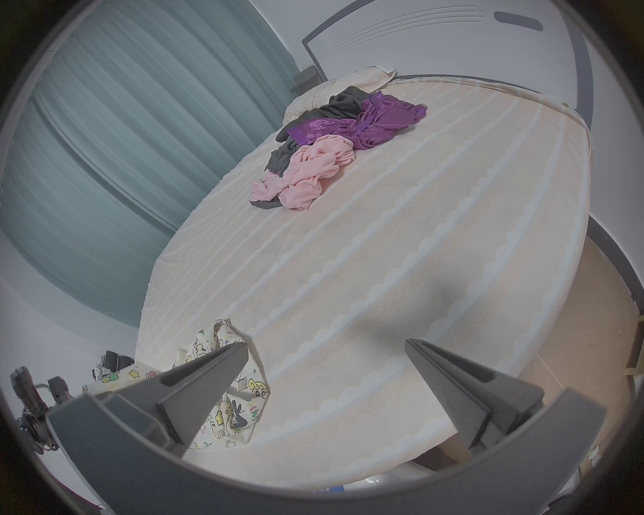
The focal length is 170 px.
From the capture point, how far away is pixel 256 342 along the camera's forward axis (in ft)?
0.820

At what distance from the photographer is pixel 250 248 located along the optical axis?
38.4 centimetres

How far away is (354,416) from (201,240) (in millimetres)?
744

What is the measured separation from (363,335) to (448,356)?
0.437 feet

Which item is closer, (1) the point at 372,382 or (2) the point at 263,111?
(1) the point at 372,382

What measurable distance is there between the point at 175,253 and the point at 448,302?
1.128 metres

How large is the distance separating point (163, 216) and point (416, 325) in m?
1.800

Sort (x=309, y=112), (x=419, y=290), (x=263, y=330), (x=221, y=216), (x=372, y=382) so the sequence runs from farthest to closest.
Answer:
(x=221, y=216) > (x=309, y=112) > (x=263, y=330) > (x=419, y=290) > (x=372, y=382)

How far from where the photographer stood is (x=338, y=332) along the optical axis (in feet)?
0.654

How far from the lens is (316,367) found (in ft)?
0.619

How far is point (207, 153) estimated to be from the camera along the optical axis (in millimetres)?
1077

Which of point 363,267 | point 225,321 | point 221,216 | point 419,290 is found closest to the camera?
point 419,290

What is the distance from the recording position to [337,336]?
0.197 m

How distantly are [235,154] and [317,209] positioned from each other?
4.365ft

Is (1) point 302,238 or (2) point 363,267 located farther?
(1) point 302,238

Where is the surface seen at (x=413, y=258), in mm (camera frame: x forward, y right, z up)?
(198, 112, 0)

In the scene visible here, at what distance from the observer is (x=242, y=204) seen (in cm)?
55.4

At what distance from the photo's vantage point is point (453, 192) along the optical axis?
0.683 ft

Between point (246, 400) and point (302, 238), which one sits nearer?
point (246, 400)

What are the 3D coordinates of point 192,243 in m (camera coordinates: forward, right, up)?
(0.669, -0.578, 0.064)

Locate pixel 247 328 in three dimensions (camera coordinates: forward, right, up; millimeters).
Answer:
(273, -128, -121)

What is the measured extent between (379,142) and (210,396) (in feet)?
1.568

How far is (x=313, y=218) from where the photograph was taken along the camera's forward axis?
1.070ft
